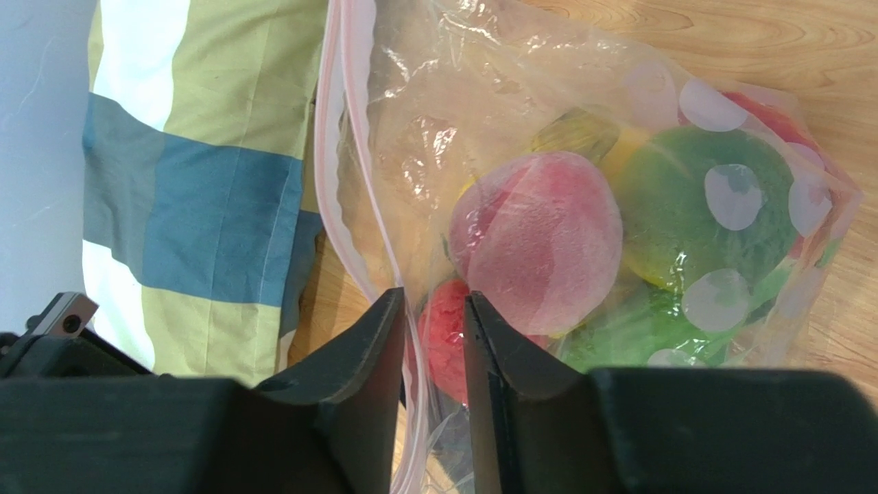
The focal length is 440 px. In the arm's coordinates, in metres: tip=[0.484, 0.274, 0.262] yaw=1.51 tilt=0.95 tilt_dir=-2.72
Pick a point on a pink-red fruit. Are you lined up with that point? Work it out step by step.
Pink-red fruit: pixel (541, 237)
Spot straight below the gripper: (600, 245)
Error right in the image ≈ 0.027 m (measured in the arm's xy plane; from this camera angle, the point appears left of the landing spot)
Error up in the image ≈ 0.019 m
Image right, in the arm's axes = (cos(yaw), sin(yaw)) = (cos(1.51), sin(1.51)) = (0.061, 0.998)
Image up, in the arm's axes = (-sin(yaw), cos(yaw)) = (-0.998, 0.061)
Move = error right × image right + error up × image up = 0.027 × (0.061, 0.998) + 0.019 × (-0.998, 0.061) = (-0.017, 0.028) m
Target = tip + move = (0.484, 0.274) + (-0.017, 0.028) = (0.467, 0.302) m
Distance to move = √((-0.017)² + 0.028²) = 0.033 m
Lined up (within 0.02 m)? 0.033 ≥ 0.02, so no
